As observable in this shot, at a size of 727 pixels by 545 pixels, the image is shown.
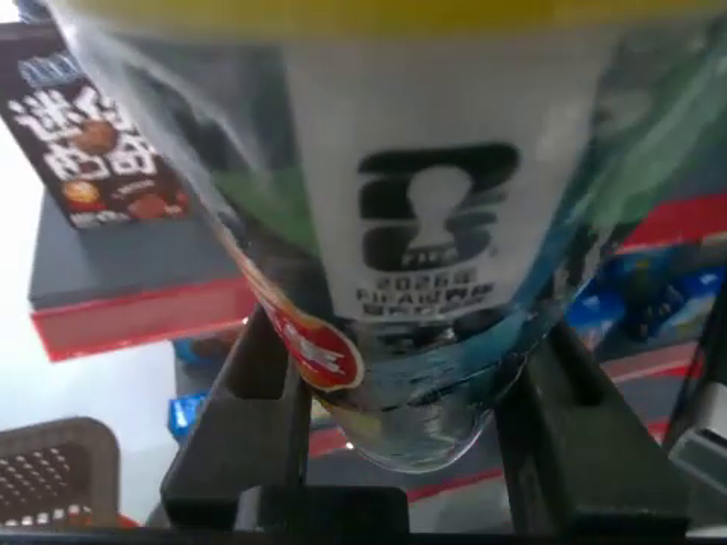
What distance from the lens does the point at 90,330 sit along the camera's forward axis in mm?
339

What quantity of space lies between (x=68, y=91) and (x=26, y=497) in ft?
0.93

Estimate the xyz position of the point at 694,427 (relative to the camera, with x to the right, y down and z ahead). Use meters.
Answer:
(0.278, 0.130, 0.417)

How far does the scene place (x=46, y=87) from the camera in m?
0.28

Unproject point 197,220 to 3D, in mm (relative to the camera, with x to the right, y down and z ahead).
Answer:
(-128, -40, 382)

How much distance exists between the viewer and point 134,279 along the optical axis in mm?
344

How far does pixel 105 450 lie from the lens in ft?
1.09

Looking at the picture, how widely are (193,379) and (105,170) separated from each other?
1.368ft

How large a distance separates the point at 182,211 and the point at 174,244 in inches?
1.16

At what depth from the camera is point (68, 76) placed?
28.3 cm

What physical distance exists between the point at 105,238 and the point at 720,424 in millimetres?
512

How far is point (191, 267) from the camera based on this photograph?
1.167 feet

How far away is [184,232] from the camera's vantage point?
0.37 m

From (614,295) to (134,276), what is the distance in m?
0.65

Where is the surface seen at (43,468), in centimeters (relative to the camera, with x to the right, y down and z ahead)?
(-22.3, 13.7, 33.9)

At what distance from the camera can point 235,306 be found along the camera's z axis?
36.5 cm

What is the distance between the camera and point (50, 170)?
0.32m
